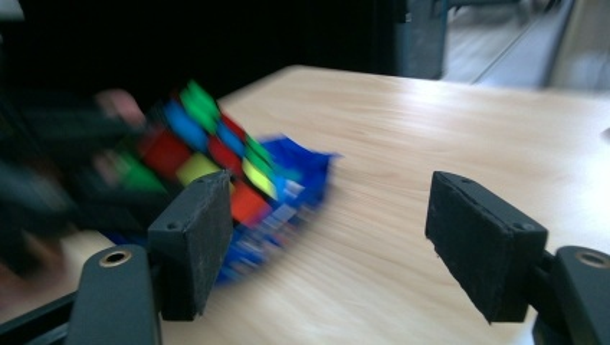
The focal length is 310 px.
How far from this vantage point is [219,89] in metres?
1.248

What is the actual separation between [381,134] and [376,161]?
0.197 feet

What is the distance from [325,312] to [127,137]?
16.7 centimetres

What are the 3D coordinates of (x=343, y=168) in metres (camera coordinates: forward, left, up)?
(0.350, -0.044, 0.004)

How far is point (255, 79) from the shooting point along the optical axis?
1.375 m

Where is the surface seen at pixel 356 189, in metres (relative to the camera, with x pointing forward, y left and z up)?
(0.316, -0.053, -0.017)

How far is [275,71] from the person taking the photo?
4.774 ft

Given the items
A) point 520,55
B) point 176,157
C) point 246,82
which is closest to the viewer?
point 176,157

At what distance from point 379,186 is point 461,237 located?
23.6 cm

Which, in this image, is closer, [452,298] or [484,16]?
[452,298]

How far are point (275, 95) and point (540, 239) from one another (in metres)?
0.543

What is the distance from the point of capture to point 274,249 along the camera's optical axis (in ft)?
0.818

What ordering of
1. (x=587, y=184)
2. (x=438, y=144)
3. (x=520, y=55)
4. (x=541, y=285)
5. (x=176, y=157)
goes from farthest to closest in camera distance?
(x=520, y=55), (x=438, y=144), (x=587, y=184), (x=176, y=157), (x=541, y=285)

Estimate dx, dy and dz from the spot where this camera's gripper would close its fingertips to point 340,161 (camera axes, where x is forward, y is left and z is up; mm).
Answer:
(249, -33, 19)

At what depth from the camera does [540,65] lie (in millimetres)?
1940

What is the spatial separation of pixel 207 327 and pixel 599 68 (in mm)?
1652

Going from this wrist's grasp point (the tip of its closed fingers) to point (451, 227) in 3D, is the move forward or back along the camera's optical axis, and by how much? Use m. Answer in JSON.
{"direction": "back", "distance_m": 0.027}

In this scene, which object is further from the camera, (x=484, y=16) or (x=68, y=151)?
(x=484, y=16)

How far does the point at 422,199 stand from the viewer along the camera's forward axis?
288mm

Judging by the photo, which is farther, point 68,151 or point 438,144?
point 438,144

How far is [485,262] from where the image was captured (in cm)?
7.1

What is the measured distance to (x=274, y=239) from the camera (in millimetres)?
250

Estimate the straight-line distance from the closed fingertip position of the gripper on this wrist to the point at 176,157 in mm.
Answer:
75

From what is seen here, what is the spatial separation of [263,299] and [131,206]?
0.149m

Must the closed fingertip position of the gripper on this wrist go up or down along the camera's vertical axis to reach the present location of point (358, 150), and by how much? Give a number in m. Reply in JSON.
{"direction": "up", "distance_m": 0.033}

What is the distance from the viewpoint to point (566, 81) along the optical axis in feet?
4.330

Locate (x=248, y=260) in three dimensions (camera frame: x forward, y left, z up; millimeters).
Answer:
(234, 42, -67)
